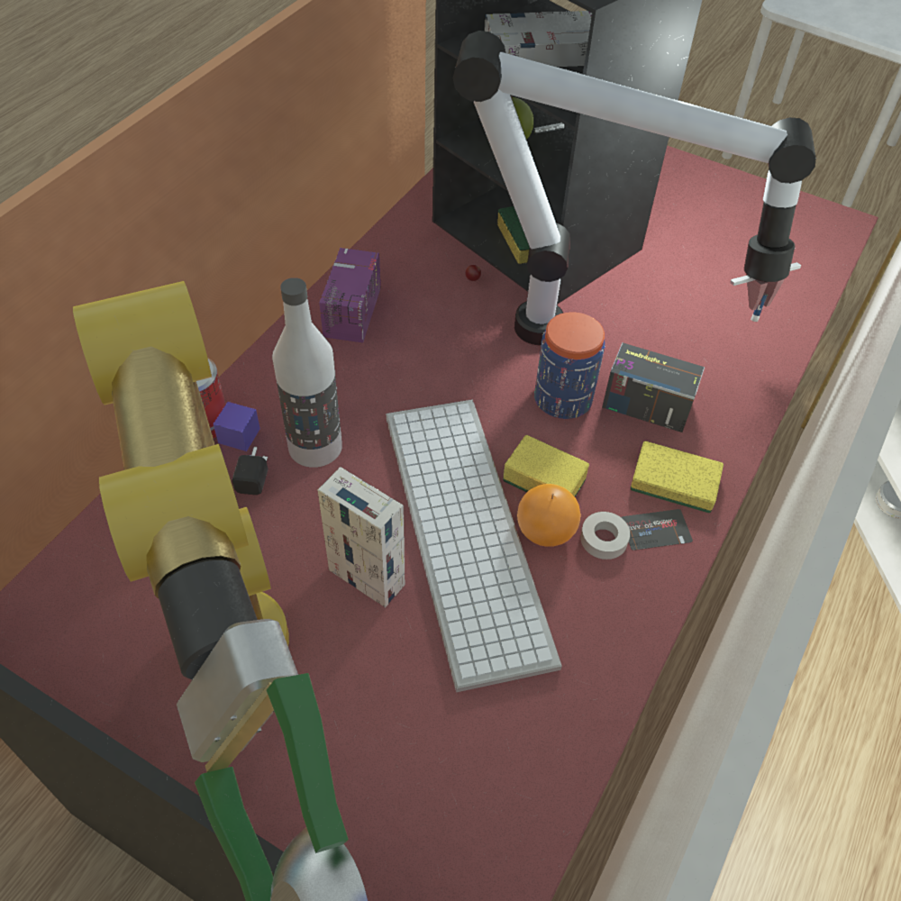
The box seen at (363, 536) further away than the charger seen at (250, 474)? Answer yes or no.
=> No.
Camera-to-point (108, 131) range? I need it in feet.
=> Approx. 4.3 feet.
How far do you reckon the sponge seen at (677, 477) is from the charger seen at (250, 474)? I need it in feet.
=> Approx. 1.9 feet.
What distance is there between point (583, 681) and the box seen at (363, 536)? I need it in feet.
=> Approx. 1.0 feet.
